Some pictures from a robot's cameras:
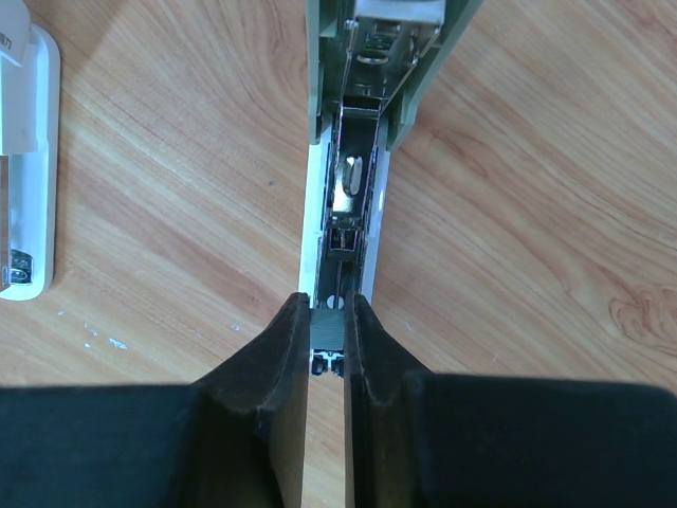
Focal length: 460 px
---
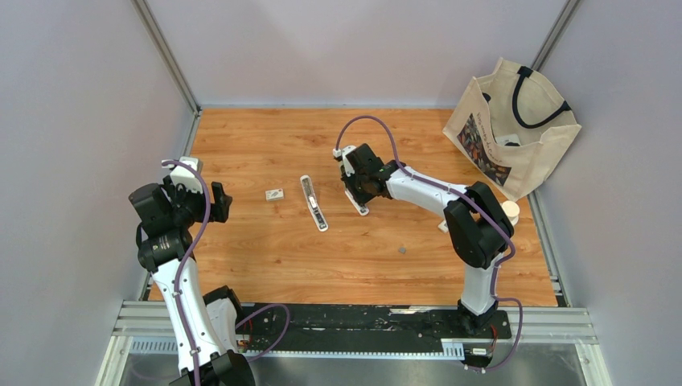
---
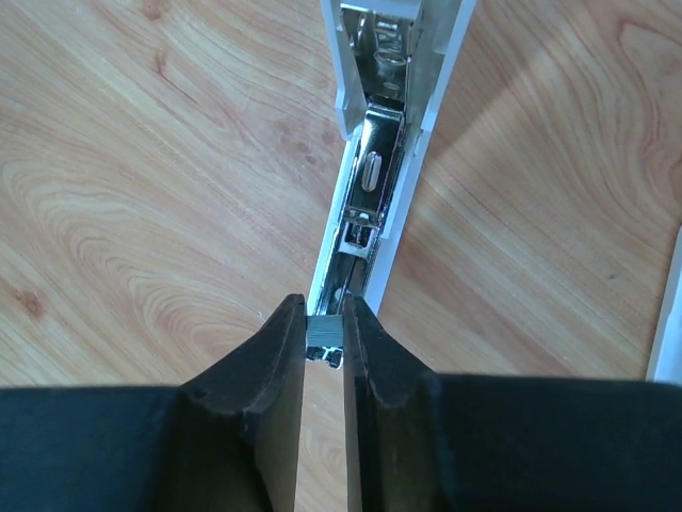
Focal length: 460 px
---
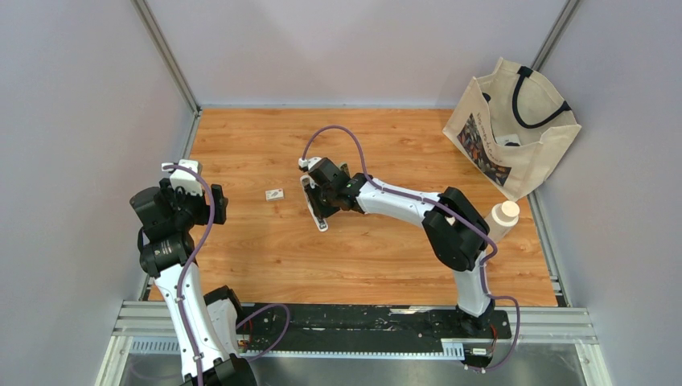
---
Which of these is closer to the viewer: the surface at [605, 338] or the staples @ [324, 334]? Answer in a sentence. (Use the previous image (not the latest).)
When the surface at [605, 338] and the staples @ [324, 334] are compared by distance to the camera, the closer is the staples @ [324, 334].

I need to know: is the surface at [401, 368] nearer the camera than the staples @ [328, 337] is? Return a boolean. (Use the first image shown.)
True

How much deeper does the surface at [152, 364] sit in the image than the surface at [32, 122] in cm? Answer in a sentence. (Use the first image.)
The extra depth of the surface at [152, 364] over the surface at [32, 122] is 4.4 cm.

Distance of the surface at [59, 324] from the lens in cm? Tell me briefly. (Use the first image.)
The depth of the surface at [59, 324] is 19.4 cm.

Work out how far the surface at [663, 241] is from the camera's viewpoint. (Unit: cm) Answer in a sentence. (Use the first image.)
As far as I can tell, the surface at [663, 241] is 18.8 cm from the camera.

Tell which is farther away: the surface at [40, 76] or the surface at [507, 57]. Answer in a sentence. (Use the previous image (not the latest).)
Depth comparison of the surface at [40, 76] and the surface at [507, 57]: the farther is the surface at [40, 76].

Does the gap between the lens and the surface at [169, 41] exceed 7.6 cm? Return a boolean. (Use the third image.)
True

